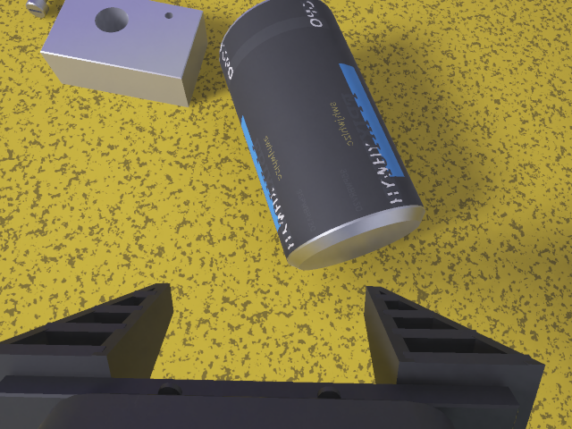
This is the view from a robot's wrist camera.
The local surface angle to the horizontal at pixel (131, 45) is 0°.
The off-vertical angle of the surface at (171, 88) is 0°.
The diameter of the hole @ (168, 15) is 0.5 centimeters.
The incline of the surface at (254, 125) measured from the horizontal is 65°.
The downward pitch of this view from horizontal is 70°.
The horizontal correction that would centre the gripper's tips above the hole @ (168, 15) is 17.5 centimeters.
